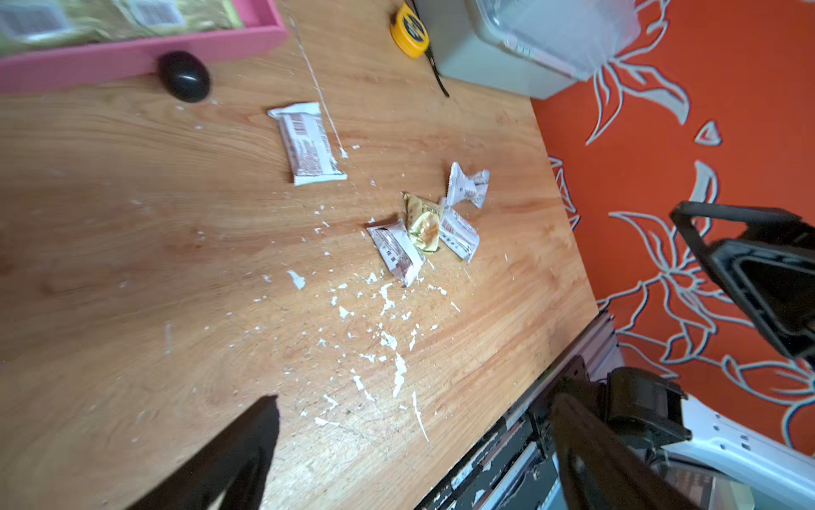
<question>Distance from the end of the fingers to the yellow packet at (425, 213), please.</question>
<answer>My estimate: 256 mm.</answer>
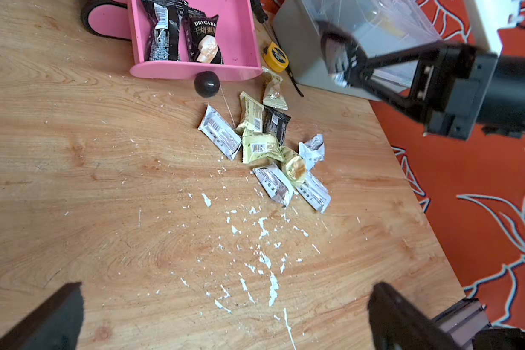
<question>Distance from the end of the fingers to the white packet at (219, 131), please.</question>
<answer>My estimate: 341 mm.</answer>
